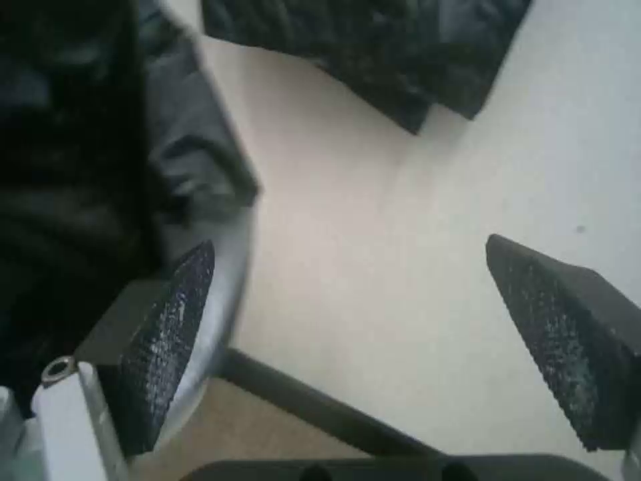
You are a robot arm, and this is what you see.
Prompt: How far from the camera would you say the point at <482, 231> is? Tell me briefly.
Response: Depth: 37.6 centimetres.

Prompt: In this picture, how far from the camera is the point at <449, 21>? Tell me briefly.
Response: 27.9 centimetres.

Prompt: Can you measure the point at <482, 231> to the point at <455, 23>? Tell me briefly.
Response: Best guess: 18.0 centimetres.

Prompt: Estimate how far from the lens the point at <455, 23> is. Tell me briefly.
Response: Close to 28.0 centimetres.

